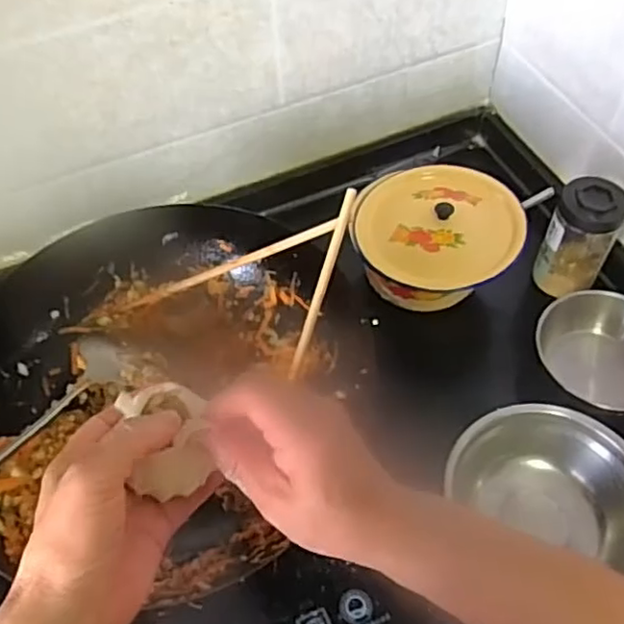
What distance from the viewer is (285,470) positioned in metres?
0.322

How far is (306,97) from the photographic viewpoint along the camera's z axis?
71.3cm

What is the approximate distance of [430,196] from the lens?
0.681m

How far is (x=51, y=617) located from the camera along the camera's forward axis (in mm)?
270

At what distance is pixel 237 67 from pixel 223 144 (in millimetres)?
89

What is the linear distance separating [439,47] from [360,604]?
59.0 cm

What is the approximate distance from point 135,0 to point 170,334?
29.5 centimetres

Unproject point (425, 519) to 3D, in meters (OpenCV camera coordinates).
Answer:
(0.055, 0.102, 0.319)

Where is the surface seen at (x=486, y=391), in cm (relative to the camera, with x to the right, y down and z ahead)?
(19.5, 8.9, 72.9)

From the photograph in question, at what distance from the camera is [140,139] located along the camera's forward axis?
2.190 ft

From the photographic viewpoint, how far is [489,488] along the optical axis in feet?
1.934

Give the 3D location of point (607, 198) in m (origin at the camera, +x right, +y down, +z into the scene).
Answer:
(0.284, -0.109, 0.626)

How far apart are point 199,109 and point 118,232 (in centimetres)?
18.1

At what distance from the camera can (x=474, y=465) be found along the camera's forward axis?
57.9cm

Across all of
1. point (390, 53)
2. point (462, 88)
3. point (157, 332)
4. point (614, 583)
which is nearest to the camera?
point (614, 583)

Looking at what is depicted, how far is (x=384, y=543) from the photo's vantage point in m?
0.323

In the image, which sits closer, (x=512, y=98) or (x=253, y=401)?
(x=253, y=401)

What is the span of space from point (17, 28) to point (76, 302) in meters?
0.233

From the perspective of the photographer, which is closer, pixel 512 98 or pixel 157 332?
pixel 157 332

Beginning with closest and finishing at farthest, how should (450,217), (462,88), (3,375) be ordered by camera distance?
1. (3,375)
2. (450,217)
3. (462,88)

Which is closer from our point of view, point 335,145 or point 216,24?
point 216,24

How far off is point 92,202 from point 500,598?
563mm

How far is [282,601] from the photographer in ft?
1.759
